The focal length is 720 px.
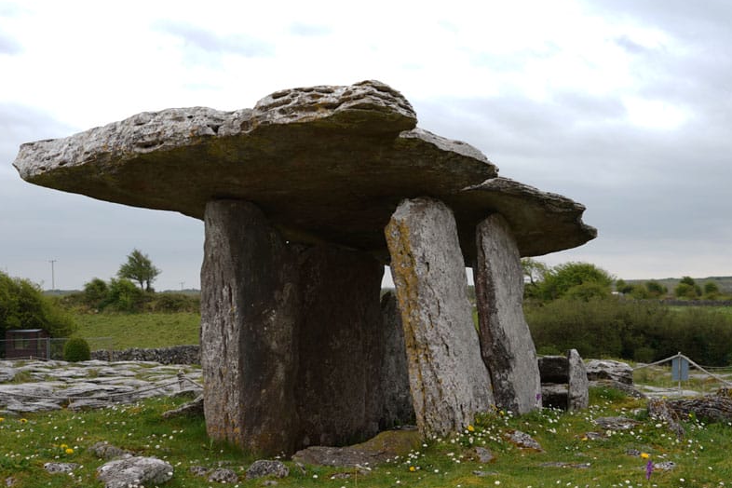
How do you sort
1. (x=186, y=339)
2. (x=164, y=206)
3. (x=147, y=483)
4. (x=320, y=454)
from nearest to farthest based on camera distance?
(x=147, y=483) → (x=320, y=454) → (x=164, y=206) → (x=186, y=339)

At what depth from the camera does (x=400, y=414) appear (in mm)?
15464

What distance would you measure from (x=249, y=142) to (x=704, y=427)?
7954 millimetres

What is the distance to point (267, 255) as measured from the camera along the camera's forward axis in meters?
12.1

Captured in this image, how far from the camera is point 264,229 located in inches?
478

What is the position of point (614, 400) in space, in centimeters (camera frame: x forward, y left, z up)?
(1440, -493, -312)

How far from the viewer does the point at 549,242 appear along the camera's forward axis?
1559cm

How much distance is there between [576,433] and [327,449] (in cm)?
373

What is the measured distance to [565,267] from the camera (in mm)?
56045

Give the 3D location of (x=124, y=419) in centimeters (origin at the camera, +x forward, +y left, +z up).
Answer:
(1270, 435, -316)

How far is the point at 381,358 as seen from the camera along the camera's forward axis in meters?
15.3

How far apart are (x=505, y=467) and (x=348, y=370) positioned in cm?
563

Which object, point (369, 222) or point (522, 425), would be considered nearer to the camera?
point (522, 425)

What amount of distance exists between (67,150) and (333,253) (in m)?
5.65

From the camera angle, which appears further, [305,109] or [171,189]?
[171,189]

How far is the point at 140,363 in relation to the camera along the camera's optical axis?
91.1ft

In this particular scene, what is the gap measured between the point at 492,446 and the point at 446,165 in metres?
4.03

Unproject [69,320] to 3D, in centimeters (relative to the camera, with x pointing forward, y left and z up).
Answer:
(3462, 1458, -377)

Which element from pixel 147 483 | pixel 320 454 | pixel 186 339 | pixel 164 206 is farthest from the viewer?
pixel 186 339

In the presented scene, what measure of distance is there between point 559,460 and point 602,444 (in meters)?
1.08

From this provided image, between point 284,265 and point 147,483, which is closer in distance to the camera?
point 147,483

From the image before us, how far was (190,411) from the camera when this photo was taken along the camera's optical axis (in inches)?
504

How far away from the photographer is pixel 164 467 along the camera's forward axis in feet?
27.9
